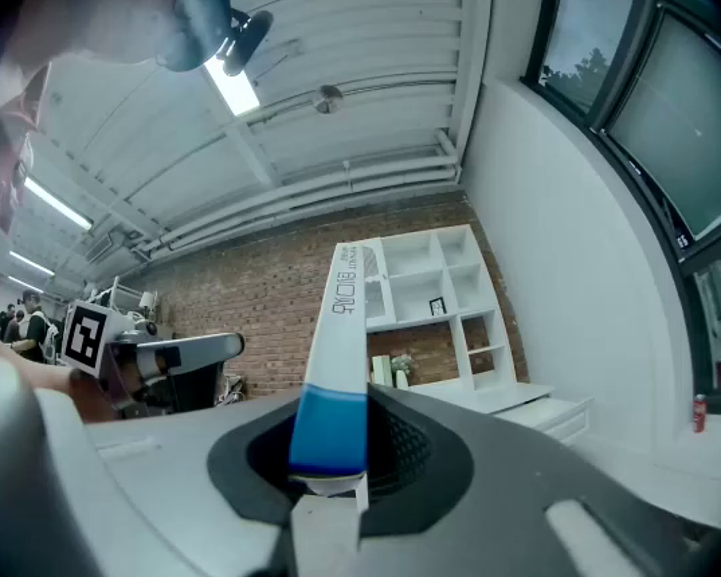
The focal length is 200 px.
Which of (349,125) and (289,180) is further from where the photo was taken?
(289,180)

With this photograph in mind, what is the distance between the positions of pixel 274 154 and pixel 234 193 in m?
0.70

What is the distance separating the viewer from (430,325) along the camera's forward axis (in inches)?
60.75

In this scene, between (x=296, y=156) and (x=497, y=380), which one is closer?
(x=497, y=380)

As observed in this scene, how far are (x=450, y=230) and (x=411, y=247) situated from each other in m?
0.34

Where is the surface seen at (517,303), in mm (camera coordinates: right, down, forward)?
(1267, 125, 1423)

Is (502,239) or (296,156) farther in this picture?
(296,156)

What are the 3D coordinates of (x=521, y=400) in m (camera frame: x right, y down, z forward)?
(0.796, 0.545, 0.784)

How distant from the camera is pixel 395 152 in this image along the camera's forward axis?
1.84 m

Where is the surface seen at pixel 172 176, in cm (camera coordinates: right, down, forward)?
(-197.4, -120.3, 147.2)

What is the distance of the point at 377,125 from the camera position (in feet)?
5.09

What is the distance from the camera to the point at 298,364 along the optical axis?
158.0cm

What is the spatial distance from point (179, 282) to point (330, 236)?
211.0 cm

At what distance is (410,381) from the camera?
1428 millimetres

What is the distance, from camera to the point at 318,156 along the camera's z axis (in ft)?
5.85

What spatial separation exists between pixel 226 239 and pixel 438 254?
2.36 m

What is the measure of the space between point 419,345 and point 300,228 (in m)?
1.62

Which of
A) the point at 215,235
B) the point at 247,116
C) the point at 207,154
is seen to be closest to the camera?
the point at 247,116

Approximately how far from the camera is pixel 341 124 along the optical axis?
1498 millimetres

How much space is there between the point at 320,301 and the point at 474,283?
4.192 ft

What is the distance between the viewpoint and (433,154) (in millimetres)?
1897

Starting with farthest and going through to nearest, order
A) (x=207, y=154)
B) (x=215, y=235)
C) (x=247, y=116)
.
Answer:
1. (x=215, y=235)
2. (x=207, y=154)
3. (x=247, y=116)

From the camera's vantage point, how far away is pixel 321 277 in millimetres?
1811
